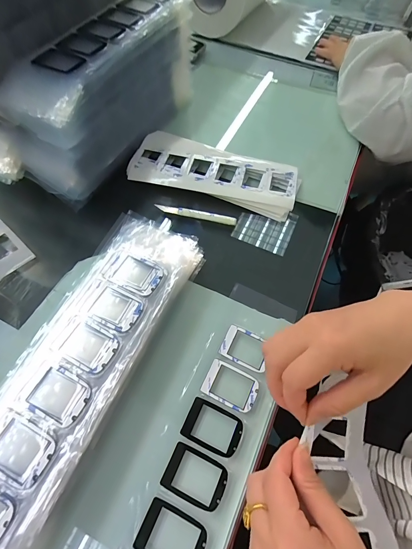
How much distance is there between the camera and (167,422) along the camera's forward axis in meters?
0.271

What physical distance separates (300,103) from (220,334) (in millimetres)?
478

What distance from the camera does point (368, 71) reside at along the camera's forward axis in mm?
488

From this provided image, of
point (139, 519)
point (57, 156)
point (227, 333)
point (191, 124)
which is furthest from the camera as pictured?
point (191, 124)

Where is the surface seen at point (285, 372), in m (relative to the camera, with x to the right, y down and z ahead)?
(0.061, 0.075, 0.225)

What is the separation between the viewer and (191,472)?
253mm

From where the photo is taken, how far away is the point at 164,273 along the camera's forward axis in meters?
0.291

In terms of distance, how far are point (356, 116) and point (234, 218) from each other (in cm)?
28.6

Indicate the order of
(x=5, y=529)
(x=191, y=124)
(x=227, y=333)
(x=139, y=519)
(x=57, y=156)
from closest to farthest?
(x=5, y=529) < (x=139, y=519) < (x=227, y=333) < (x=57, y=156) < (x=191, y=124)

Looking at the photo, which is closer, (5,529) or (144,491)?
(5,529)

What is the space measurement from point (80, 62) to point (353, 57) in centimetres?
45.4

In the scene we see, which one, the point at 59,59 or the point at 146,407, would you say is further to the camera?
the point at 59,59

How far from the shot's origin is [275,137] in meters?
0.551

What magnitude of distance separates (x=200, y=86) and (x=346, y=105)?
9.80 inches

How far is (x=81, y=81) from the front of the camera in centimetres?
31.1

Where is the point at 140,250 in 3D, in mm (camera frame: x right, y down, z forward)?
(-67, -25, 304)

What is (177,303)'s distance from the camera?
0.331 metres

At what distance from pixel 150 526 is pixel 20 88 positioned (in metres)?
0.433

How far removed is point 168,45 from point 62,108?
230 millimetres

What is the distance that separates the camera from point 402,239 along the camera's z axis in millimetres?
875

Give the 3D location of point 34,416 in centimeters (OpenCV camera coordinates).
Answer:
(-13.1, 10.8, 22.6)

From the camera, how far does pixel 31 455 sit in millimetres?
213

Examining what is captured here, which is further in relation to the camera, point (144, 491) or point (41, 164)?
point (41, 164)
